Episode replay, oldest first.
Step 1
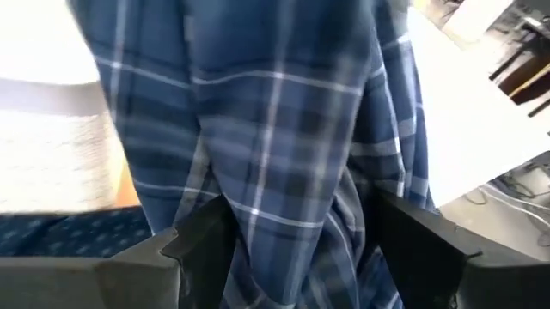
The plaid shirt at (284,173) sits 80 mm from the camera.
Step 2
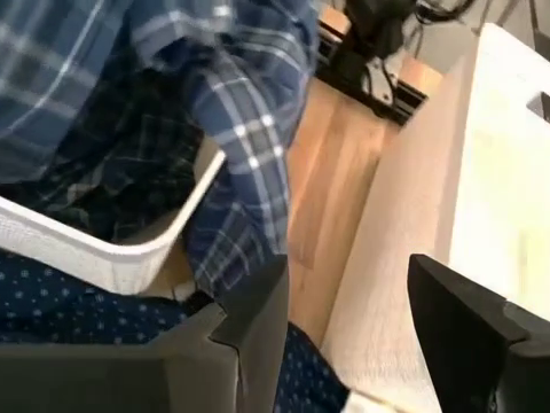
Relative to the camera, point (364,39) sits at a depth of 494 mm.
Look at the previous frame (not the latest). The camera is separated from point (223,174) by 87 mm.
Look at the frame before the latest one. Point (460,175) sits 376 mm from the camera.
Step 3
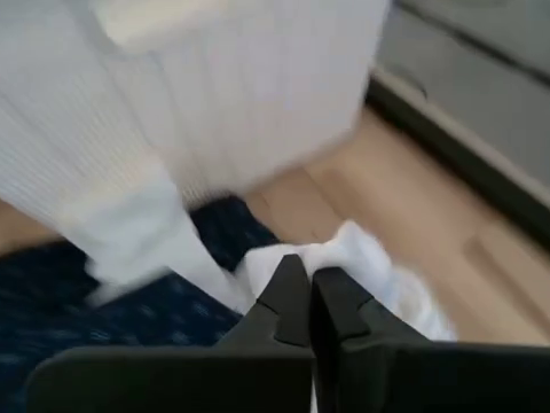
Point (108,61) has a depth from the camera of 161 mm.
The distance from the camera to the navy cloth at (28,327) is 201 mm.
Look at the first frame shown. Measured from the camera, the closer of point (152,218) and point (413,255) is point (413,255).
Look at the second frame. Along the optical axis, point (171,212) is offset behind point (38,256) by 72 mm.
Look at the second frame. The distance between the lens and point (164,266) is 357 mm.
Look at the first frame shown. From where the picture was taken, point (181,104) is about 87 mm away.
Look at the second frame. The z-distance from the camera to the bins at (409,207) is 316 mm.
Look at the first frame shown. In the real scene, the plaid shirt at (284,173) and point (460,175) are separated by 384 mm, point to point.
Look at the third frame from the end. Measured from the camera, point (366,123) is 92 mm away.
